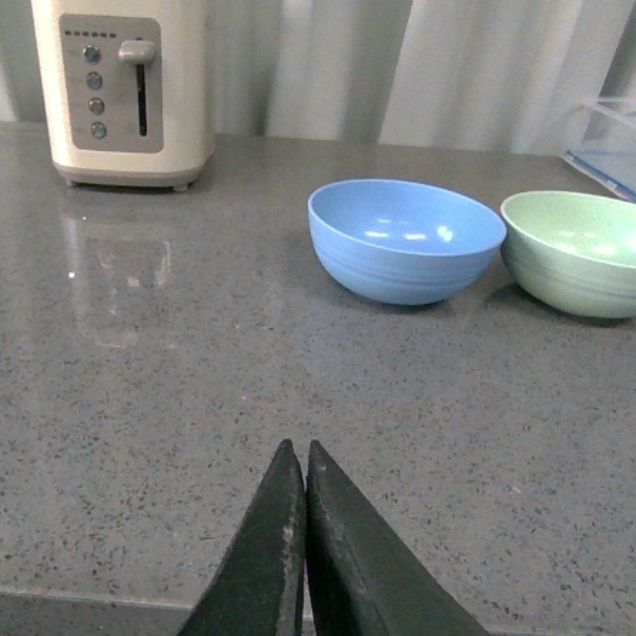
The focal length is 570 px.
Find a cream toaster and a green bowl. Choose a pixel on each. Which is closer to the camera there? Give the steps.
Cream toaster: at (127, 73), depth ≈ 47.9 cm
Green bowl: at (612, 280), depth ≈ 34.0 cm
Compare the depths: 34.0 < 47.9
Answer: green bowl
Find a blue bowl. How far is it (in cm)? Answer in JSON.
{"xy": [415, 233], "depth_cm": 43.5}
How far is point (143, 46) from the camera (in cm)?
45.8
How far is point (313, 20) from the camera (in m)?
0.679
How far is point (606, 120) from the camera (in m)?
0.675
